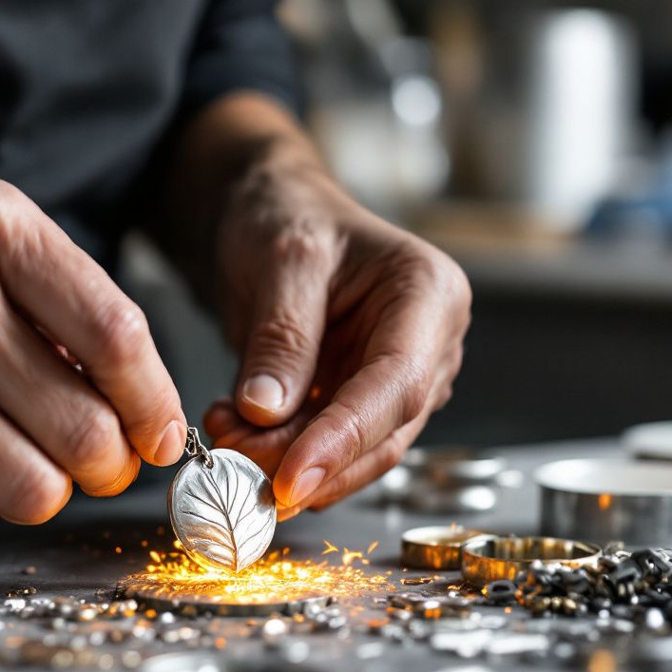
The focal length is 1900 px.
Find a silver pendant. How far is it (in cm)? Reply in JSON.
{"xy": [221, 507], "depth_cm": 48.4}
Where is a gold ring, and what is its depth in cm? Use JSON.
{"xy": [519, 556], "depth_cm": 49.7}
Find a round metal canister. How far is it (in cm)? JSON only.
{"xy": [637, 503], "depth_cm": 50.9}
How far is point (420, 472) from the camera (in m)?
0.59
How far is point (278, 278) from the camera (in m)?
0.57
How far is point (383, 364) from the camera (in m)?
0.53
